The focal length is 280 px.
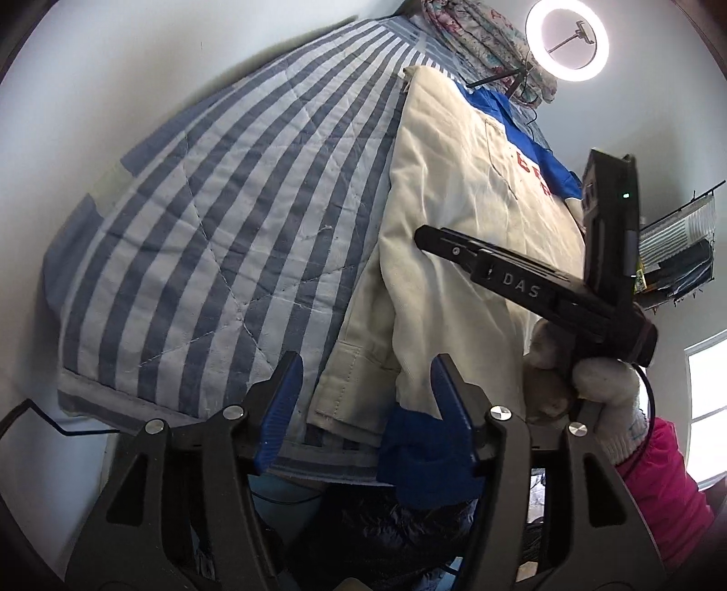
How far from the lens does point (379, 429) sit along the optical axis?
147 millimetres

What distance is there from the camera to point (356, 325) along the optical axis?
160 millimetres

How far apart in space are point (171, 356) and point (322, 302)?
9.0cm

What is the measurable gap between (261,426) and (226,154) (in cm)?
17.3

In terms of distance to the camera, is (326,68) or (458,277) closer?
(458,277)

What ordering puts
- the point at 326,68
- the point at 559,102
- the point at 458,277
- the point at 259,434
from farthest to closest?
the point at 559,102 → the point at 326,68 → the point at 458,277 → the point at 259,434

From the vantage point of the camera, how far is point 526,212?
0.35m

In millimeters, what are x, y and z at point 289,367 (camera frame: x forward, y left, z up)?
(105, 29, -31)

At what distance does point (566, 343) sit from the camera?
0.435ft

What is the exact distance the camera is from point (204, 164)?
0.15 metres

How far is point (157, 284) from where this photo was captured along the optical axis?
118 millimetres

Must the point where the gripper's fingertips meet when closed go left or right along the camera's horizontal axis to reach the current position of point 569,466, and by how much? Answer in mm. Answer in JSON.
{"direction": "right", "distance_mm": 54}

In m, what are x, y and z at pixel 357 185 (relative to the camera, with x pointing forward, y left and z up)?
(0.204, 0.004, 0.079)

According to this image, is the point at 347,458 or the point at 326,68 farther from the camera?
the point at 326,68

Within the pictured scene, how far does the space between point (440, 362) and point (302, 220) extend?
0.407ft

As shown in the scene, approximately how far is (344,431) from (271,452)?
7.9cm

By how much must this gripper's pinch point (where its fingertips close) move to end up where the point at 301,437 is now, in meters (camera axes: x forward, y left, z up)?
(0.003, 0.033, -0.047)

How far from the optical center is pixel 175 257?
0.13 meters

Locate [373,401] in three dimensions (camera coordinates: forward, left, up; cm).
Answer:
(15.1, -0.6, -6.5)

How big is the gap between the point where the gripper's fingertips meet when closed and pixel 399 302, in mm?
39

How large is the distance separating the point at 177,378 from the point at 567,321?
0.655 ft

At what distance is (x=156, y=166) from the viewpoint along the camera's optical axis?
0.419 feet

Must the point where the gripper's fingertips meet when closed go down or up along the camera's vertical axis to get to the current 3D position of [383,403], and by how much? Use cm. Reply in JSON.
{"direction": "down", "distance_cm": 3.3}

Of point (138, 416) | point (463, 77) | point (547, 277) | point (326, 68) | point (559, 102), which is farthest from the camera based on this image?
point (559, 102)

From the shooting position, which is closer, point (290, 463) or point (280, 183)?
point (290, 463)

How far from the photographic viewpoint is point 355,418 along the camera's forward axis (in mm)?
145
